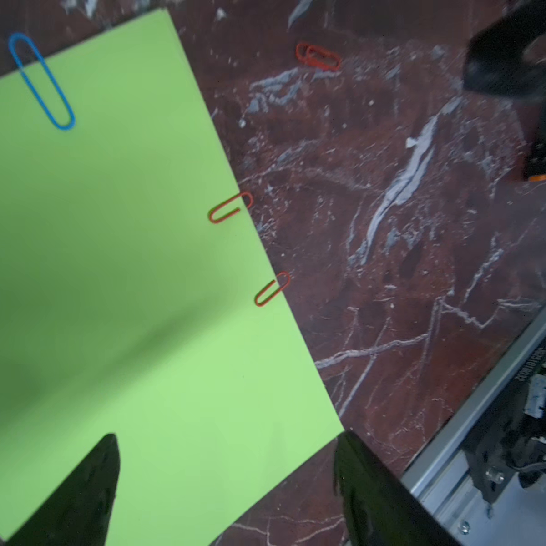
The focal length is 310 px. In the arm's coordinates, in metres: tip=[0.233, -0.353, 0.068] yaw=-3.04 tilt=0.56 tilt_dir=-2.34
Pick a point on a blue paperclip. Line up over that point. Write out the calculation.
Blue paperclip: pixel (18, 35)
Spot straight below the gripper: (179, 374)
Error right in the picture: about -0.055 m
Error up in the picture: about 0.124 m
Picture right, in the arm's axes = (cos(yaw), sin(yaw)) = (cos(-3.04), sin(-3.04)) = (-0.995, -0.101)
Picture up, in the arm's axes = (-sin(yaw), cos(yaw)) = (0.101, -0.995)
Move = error right * picture right + error up * picture up = -0.055 * (-0.995, -0.101) + 0.124 * (0.101, -0.995) = (0.067, -0.118) m
Target = tip + move = (0.233, -0.353) + (0.067, -0.118) = (0.300, -0.471) m
Distance to move = sqrt(0.067^2 + (-0.118)^2) = 0.136 m
Lined up to begin with (within 0.02 m)? 0.136 >= 0.02, so no
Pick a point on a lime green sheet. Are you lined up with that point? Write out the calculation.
Lime green sheet: pixel (33, 319)
Spot straight below the gripper: (179, 374)
Error right in the picture: about -0.056 m
Error up in the picture: about 0.031 m
Picture right, in the arm's axes = (cos(yaw), sin(yaw)) = (cos(-3.04), sin(-3.04)) = (-0.995, -0.101)
Picture up, in the arm's axes = (-sin(yaw), cos(yaw)) = (0.101, -0.995)
Move = error right * picture right + error up * picture up = -0.056 * (-0.995, -0.101) + 0.031 * (0.101, -0.995) = (0.059, -0.025) m
Target = tip + move = (0.233, -0.353) + (0.059, -0.025) = (0.292, -0.378) m
Distance to move = sqrt(0.059^2 + (-0.025)^2) = 0.064 m
Lined up (within 0.02 m)? 0.064 >= 0.02, so no
